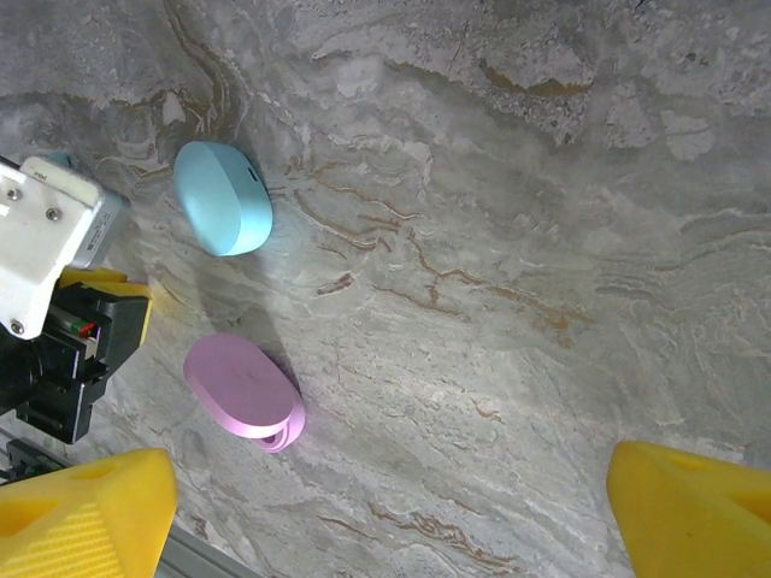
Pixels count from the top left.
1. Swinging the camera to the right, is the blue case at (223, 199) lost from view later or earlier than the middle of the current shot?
Earlier
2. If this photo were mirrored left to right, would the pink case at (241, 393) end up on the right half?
Yes
